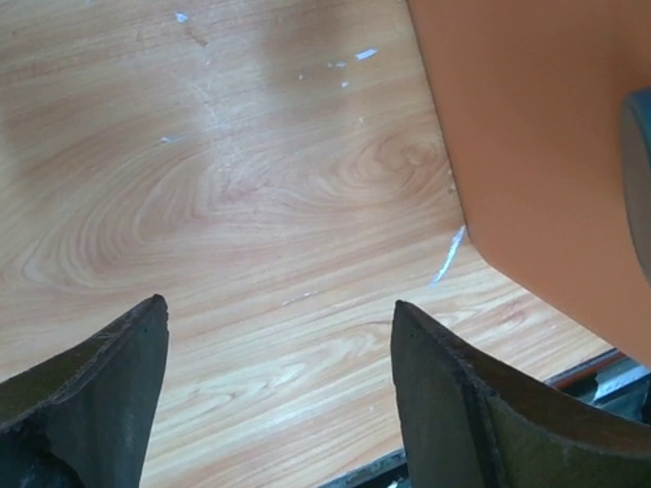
Less than 38 cm between the lens and the point at 269,113?
A) Yes
B) No
-> A)
In this picture, how far from the camera is the point at 624,327?
A) 11.6 cm
B) 19.5 cm
-> B)
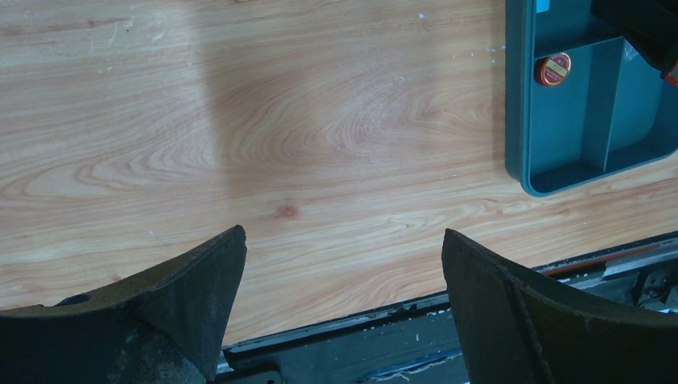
Less than 29 cm between the lens and the point at 327,37?
A) No
B) Yes
-> B)
In this picture, how far from the camera is the point at 472,76?
A) 24.8 cm
B) 17.4 cm
-> A)
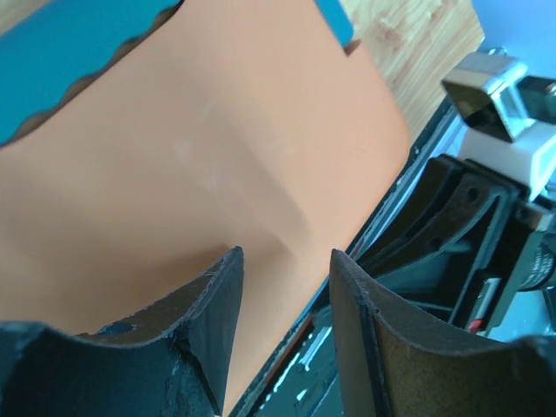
Less than 80 cm between the lens and the point at 456,48?
A) Yes
B) No
-> A)
In this picture, how far from the camera is the point at 443,290?
A) 21.0 cm
B) 30.4 cm
C) 14.5 cm
D) 10.1 cm
-> A)
